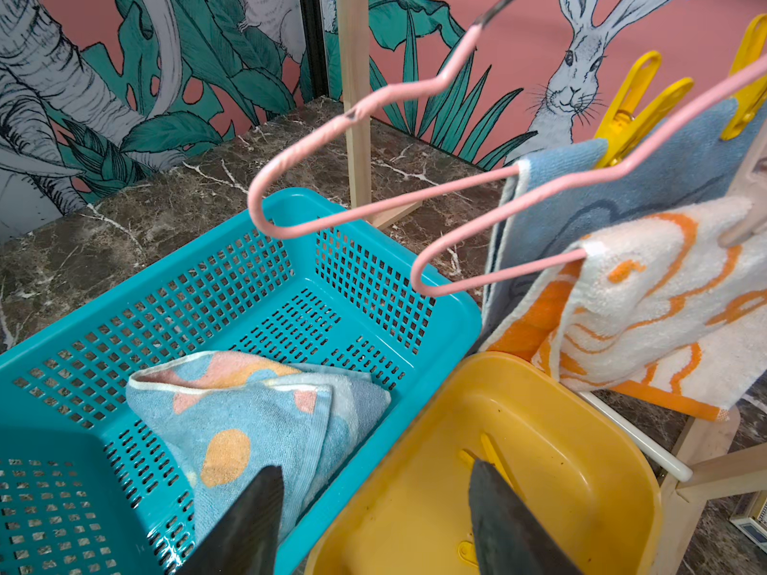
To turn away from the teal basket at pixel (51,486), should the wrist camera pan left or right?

Right.

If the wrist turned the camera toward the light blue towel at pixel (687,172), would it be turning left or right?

Right.

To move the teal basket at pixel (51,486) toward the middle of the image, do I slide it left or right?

Right.

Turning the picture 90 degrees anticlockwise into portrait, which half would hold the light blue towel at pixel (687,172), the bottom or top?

Top.

